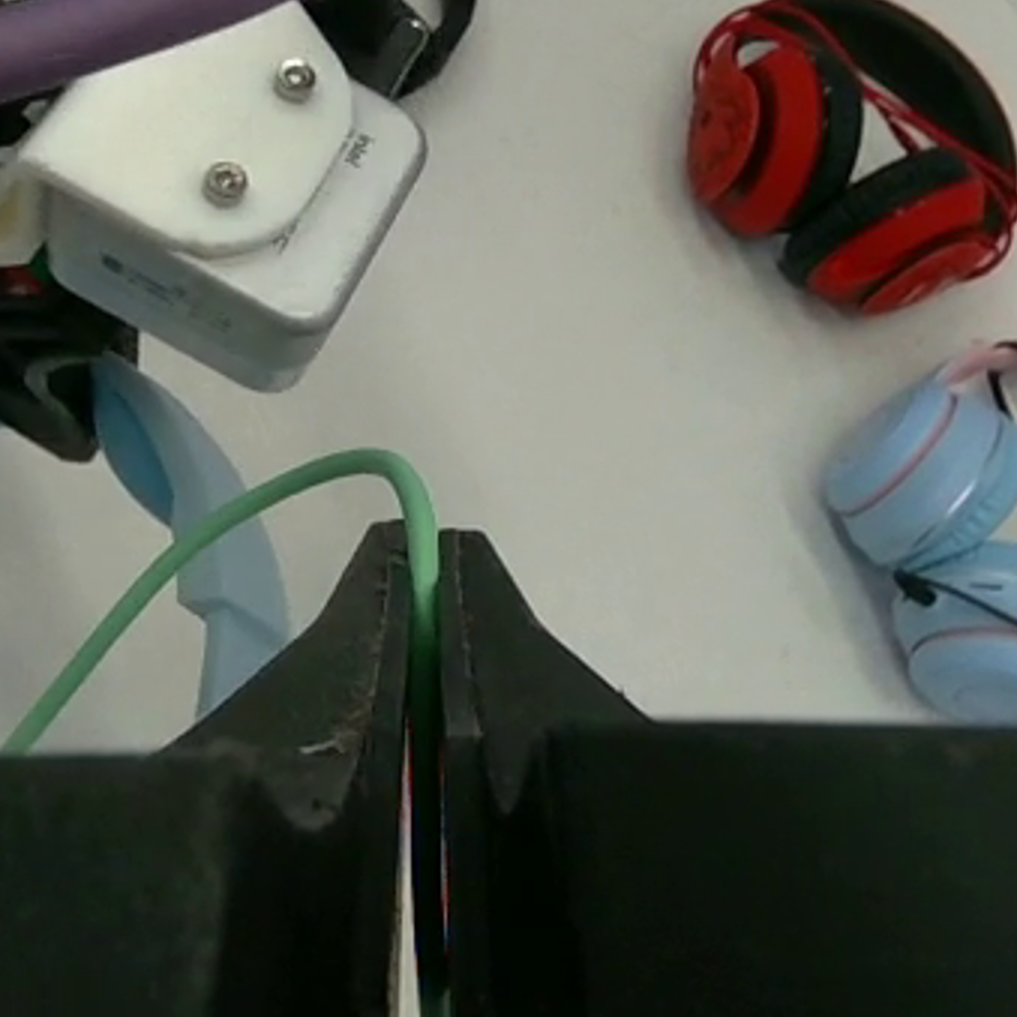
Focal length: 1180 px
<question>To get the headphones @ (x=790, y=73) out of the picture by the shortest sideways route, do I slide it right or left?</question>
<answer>right</answer>
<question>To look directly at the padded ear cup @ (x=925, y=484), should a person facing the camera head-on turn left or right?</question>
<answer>left</answer>
